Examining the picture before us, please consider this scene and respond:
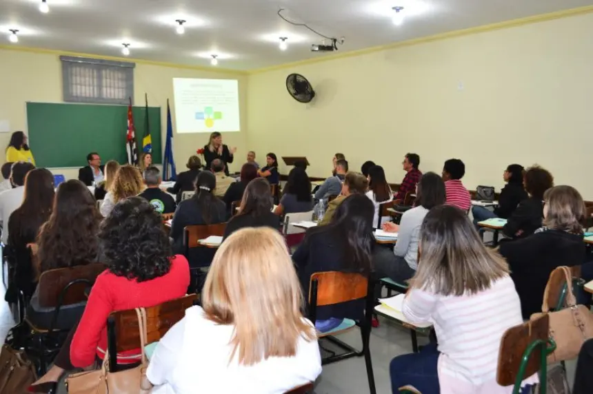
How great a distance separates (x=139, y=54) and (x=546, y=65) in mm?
6782

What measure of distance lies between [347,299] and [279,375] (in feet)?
4.11

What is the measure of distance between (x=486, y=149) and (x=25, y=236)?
5.82m

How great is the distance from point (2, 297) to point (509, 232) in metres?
4.58

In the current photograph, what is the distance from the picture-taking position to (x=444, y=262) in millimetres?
1887

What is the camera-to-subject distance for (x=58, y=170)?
28.6 ft

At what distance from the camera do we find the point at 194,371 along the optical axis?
1.29 meters

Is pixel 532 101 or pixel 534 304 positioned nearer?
pixel 534 304

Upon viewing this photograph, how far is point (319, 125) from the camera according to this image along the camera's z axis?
30.7 feet

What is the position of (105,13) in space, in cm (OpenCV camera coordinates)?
(-242, -232, 599)

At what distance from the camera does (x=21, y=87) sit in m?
8.20

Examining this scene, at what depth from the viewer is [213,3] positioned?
5508 millimetres

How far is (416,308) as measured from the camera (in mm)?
1900

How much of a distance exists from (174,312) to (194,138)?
29.0ft

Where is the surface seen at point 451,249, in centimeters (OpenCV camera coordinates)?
(62, 21, 190)

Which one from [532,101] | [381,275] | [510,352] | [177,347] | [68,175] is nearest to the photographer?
[177,347]

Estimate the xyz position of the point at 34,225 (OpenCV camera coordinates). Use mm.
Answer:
(-1837, 200, 3320)

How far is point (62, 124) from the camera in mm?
8688

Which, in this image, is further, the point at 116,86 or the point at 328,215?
the point at 116,86

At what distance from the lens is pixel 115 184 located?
13.8 ft

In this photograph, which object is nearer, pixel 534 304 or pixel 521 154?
pixel 534 304

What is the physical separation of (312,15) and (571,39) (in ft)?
10.5

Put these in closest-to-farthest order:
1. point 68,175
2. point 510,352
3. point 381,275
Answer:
point 510,352, point 381,275, point 68,175
